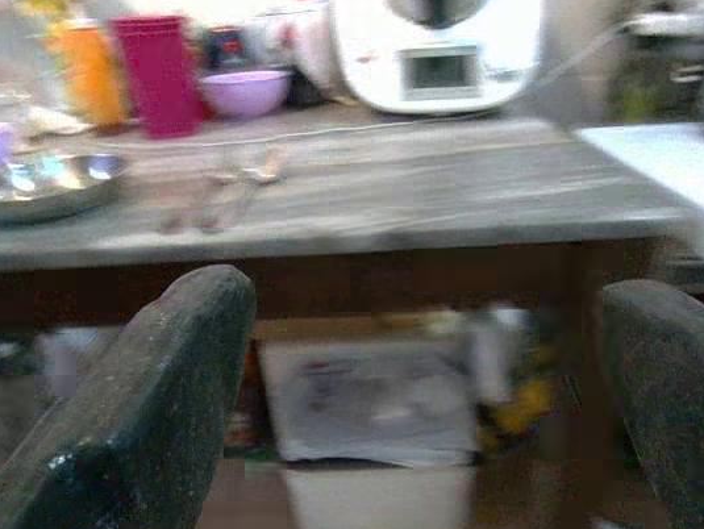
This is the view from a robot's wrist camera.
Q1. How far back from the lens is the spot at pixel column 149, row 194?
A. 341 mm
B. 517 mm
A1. B

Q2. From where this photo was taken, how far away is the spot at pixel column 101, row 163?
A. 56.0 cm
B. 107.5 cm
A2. A

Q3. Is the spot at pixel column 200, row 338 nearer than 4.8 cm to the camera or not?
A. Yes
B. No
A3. B

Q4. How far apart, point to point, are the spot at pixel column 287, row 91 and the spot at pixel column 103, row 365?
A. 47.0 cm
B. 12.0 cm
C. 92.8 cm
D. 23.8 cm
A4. C

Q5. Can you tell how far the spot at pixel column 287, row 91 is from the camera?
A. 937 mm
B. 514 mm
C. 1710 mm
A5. A

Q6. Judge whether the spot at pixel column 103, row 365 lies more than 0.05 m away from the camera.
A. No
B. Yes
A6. B

